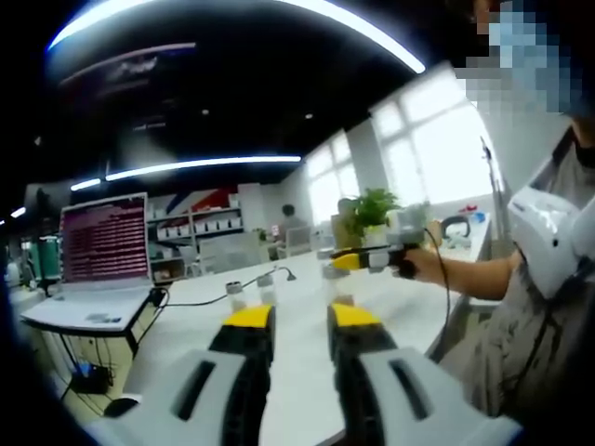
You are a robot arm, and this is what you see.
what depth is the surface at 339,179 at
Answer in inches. 150.8 inches
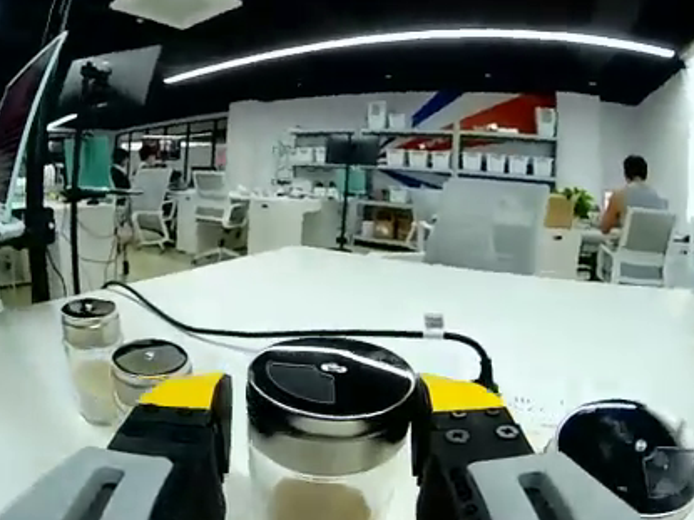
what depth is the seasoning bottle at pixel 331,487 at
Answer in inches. 3.6 inches
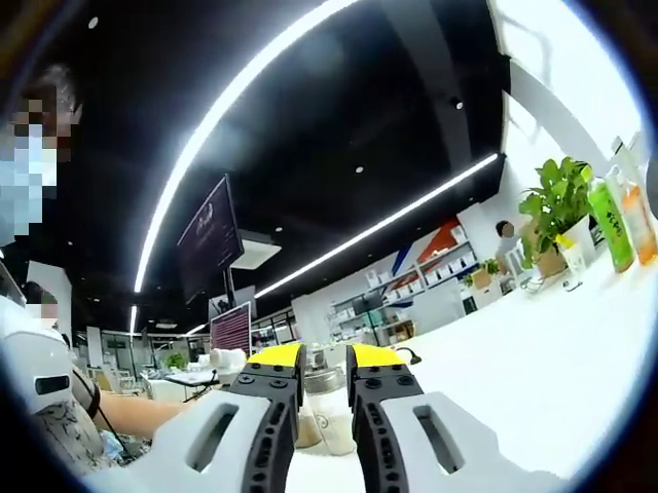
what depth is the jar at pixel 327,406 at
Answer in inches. 8.0 inches
